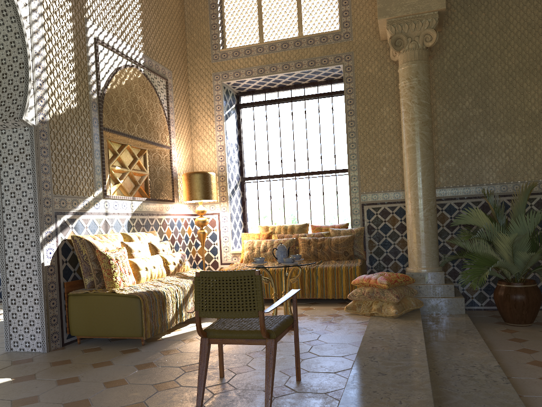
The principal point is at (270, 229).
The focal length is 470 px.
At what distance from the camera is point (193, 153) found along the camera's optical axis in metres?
11.2

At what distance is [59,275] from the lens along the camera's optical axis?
6.73 m

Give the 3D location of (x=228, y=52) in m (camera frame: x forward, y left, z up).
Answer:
(10.87, 0.98, 4.10)

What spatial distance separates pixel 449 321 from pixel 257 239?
4.29 meters

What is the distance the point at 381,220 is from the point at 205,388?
6.38 metres

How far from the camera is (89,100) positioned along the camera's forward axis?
7.59 m

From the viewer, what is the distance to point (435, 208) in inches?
353

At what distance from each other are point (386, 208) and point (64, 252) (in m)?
6.34

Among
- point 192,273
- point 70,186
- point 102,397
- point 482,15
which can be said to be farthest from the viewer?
point 482,15

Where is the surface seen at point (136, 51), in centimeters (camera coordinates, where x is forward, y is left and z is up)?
(901, 259, 343)

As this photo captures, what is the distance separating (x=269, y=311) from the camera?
4.01 meters

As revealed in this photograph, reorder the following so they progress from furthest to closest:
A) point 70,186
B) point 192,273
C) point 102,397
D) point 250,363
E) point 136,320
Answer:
point 192,273 > point 70,186 > point 136,320 > point 250,363 > point 102,397

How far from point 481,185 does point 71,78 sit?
7.78 m

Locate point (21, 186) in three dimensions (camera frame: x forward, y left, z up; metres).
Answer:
(6.46, 3.44, 0.59)

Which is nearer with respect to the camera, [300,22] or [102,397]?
[102,397]

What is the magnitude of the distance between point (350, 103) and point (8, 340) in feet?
25.4

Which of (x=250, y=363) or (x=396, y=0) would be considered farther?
(x=396, y=0)

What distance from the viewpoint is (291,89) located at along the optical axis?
38.9 feet

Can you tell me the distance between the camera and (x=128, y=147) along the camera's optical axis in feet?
29.8

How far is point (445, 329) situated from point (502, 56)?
5.68 m

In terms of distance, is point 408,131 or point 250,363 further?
point 408,131

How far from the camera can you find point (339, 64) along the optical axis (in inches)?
401

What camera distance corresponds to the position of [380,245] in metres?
10.0
